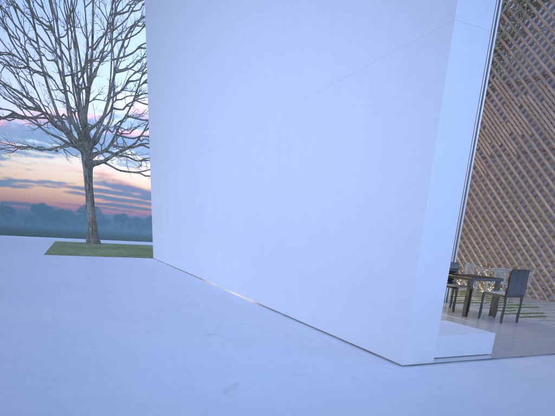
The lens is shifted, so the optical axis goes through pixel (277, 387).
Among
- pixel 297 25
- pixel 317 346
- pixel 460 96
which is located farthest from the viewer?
pixel 297 25

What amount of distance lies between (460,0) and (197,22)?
421 cm

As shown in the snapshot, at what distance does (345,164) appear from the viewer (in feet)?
8.05

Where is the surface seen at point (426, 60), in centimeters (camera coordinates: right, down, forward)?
(62, -136, 186)

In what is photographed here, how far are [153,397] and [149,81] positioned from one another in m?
8.08

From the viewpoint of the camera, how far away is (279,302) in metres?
3.40

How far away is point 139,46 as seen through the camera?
11.4 metres

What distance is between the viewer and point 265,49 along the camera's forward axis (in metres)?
3.27

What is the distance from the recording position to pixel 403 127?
6.60ft

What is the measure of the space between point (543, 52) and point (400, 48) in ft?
14.9

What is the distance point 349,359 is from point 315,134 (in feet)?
4.89

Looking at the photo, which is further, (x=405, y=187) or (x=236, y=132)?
(x=236, y=132)

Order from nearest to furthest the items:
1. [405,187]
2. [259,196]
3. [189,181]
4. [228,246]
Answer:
[405,187] → [259,196] → [228,246] → [189,181]

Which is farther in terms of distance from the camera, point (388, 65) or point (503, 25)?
point (503, 25)

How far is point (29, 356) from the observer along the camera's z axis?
1.98 metres

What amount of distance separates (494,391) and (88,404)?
159cm

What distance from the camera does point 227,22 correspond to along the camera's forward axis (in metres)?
3.93

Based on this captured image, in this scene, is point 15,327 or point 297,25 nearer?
point 15,327

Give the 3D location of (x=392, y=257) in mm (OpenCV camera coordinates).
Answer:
(556, -629, 2153)

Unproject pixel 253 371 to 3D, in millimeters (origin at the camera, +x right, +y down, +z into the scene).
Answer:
(-103, -67, 1949)

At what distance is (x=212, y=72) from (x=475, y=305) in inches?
138

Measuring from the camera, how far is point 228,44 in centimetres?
397

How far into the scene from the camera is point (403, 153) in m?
2.03
